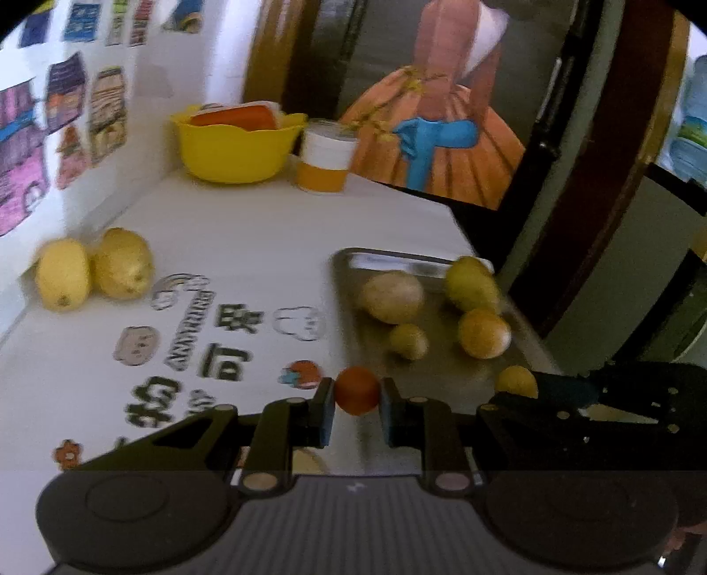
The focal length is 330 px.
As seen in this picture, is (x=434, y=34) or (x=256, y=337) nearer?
(x=256, y=337)

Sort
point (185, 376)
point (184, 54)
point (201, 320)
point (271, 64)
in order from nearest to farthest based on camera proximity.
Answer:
point (185, 376) → point (201, 320) → point (184, 54) → point (271, 64)

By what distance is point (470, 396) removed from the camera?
0.804 ft

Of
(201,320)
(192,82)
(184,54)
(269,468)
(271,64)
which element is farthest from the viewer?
(271,64)

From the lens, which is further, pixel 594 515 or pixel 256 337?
pixel 256 337

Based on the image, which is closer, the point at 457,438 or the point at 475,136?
the point at 457,438

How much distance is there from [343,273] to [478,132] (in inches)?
30.34

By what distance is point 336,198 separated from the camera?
0.482m

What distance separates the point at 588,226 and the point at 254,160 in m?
0.866

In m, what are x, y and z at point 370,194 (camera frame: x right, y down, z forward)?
(0.024, -0.190, 0.532)

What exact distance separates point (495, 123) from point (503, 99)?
0.275ft

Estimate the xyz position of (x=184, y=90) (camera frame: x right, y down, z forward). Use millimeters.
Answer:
(-274, -345, 384)

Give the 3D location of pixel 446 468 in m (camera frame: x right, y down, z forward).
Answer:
(0.019, 0.034, 0.062)

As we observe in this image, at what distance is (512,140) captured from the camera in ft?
2.742

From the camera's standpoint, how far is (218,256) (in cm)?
30.6

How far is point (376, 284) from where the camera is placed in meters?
0.278

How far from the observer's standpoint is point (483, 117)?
2.547 ft

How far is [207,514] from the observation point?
4.6cm

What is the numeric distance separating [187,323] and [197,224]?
0.165m

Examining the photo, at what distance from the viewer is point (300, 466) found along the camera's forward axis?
175mm

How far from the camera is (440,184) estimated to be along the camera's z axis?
90.9 cm

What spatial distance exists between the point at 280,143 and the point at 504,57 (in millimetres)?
744

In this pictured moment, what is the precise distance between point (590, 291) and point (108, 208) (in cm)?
101.7
